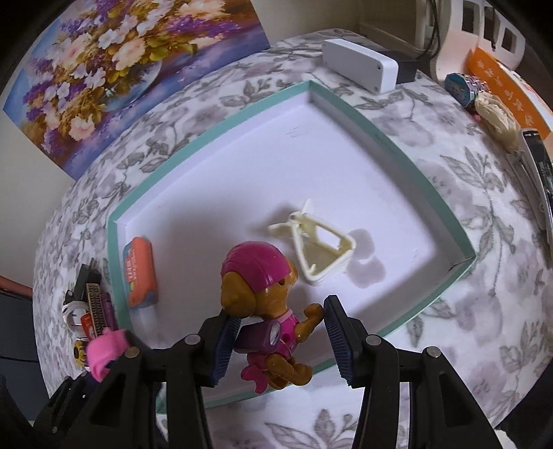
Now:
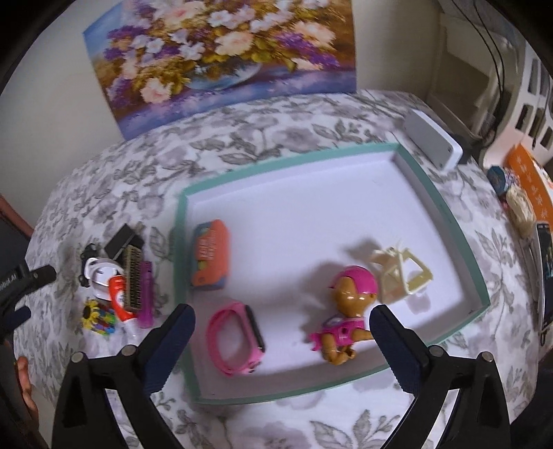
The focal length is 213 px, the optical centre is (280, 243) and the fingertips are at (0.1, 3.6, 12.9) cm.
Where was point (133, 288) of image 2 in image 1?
[98, 321]
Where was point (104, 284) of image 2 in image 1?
[79, 324]
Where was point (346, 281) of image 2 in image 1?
[231, 279]
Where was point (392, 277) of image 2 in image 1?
[319, 248]
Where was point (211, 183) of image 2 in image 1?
[130, 201]
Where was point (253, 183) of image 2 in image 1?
[166, 184]
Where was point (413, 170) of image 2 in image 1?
[334, 105]
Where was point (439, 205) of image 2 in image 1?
[374, 136]
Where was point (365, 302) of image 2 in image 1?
[277, 294]
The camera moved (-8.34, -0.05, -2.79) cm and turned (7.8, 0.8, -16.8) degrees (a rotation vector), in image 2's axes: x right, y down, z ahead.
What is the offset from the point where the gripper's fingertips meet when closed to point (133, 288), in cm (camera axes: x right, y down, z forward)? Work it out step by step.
Same point in image 1: (98, 321)
Lens distortion: too large to triangulate
Depth by eye ~ 18.9 cm
Right of the camera ~ -16.0 cm
Down from the camera ~ 4.9 cm
Offset = (right, down, depth) - fingertips = (-16.0, 4.9, 18.9) - (0.1, 3.6, 12.9) = (-16.1, 1.3, 6.0) cm
Would the fingertips close on that exact spot? no
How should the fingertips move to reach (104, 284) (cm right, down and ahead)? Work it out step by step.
Same point in image 1: (79, 324)
Lens distortion: too large to triangulate
Depth by eye ~ 18.2 cm
Right of the camera ~ -20.5 cm
Down from the camera ~ 4.8 cm
Offset = (right, down, depth) - fingertips = (-20.5, 4.8, 18.2) - (0.1, 3.6, 12.9) = (-20.6, 1.2, 5.3) cm
Would the fingertips close on that exact spot? no
